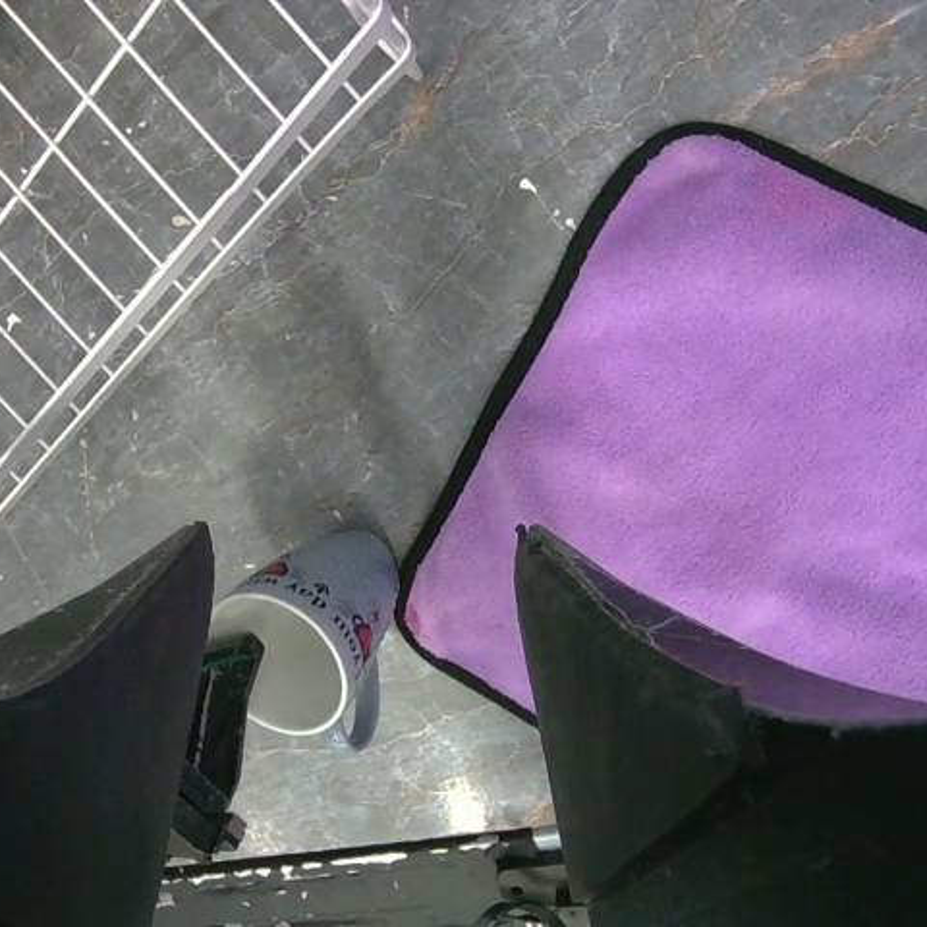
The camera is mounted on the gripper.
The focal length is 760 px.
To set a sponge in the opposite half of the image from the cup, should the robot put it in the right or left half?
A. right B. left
A
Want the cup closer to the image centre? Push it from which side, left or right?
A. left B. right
A
